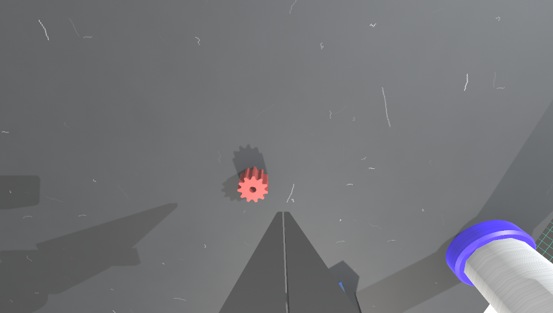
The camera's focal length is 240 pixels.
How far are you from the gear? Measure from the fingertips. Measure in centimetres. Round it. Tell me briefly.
Around 9cm, I'd say.

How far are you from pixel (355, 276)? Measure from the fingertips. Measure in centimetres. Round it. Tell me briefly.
Around 24cm, I'd say.

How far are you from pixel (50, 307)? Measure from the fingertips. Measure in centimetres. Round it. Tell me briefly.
Around 41cm, I'd say.

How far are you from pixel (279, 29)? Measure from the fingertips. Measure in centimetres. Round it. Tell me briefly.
Around 15cm, I'd say.

